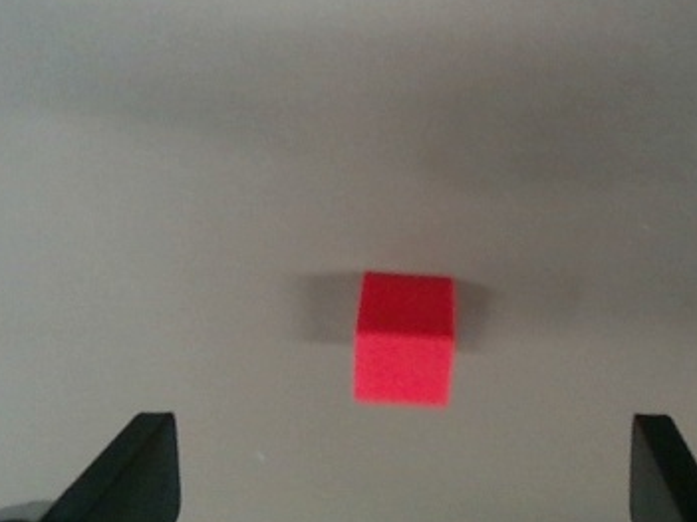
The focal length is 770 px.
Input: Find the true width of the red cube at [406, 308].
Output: 3.3 centimeters or so.
